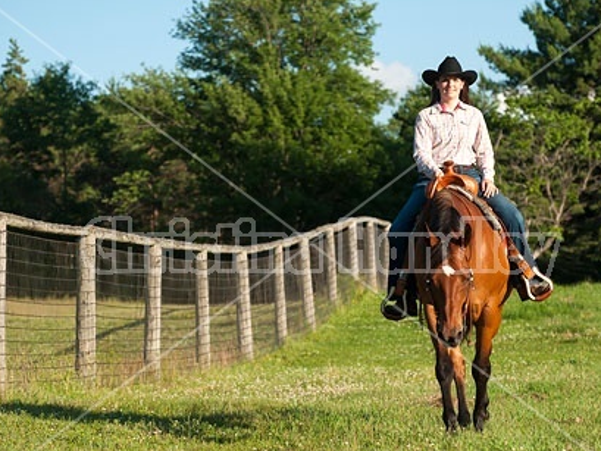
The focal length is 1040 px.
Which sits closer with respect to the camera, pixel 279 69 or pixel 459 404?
pixel 459 404

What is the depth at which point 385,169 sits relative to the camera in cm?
5518

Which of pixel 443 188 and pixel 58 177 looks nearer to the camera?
pixel 443 188

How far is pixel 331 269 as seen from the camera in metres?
24.1

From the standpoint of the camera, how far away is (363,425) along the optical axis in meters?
9.02

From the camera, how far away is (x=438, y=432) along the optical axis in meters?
8.70

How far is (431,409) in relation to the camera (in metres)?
10.2

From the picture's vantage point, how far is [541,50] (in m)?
54.3

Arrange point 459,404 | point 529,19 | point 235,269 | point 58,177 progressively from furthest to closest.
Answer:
point 58,177, point 529,19, point 235,269, point 459,404

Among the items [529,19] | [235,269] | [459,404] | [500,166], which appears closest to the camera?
[459,404]

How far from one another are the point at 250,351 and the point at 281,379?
11.1ft

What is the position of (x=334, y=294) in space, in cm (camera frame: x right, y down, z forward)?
(79, 161, 2430)

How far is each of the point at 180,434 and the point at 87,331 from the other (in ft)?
13.1

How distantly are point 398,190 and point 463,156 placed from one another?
147 feet

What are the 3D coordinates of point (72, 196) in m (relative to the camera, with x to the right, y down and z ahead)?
(-14.53, -1.87, 66.62)

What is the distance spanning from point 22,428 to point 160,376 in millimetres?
5241

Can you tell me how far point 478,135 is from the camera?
9.91 meters

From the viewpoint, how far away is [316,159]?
5410cm

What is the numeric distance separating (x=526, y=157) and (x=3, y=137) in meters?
40.4

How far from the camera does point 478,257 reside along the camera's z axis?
8.94 m

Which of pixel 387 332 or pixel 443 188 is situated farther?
pixel 387 332

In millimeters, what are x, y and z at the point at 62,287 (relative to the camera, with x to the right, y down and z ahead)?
(-3209, 833, 14056)

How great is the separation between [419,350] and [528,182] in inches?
1125
